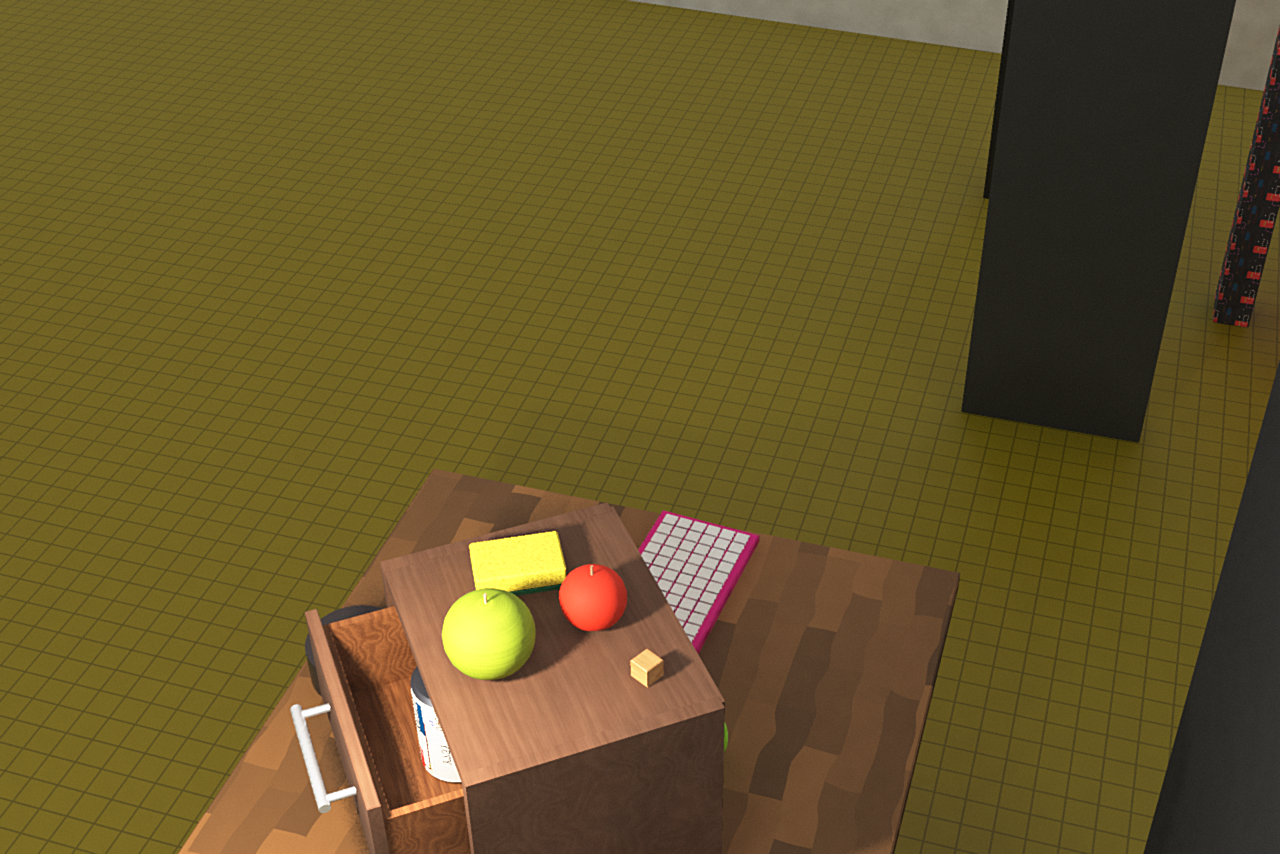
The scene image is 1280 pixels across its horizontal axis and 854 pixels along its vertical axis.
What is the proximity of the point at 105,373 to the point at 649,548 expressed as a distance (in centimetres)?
185.2

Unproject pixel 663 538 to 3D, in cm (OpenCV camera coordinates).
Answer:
(2.9, 13.8, 200.3)

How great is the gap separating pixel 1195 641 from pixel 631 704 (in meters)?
1.633

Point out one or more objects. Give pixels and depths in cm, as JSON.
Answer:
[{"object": "cube", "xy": [647, 667], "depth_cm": 143.2}]

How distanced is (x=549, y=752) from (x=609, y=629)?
155mm

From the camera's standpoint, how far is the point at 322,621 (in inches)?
73.00

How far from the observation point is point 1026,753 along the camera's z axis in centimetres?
256.1

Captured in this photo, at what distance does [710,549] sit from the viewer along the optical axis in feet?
6.528

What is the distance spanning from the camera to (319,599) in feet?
9.404

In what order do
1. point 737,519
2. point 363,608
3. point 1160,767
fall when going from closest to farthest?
point 363,608 < point 1160,767 < point 737,519

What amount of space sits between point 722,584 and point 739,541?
77 millimetres

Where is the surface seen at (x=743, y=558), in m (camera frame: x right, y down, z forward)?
(0.126, 0.161, 1.976)

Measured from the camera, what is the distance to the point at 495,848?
141.6cm

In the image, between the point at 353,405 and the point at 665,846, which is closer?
the point at 665,846

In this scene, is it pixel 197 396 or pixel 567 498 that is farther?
pixel 197 396

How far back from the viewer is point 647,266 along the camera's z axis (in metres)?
3.719

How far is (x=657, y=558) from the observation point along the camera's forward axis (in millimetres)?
1974

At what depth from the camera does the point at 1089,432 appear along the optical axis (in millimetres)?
3192
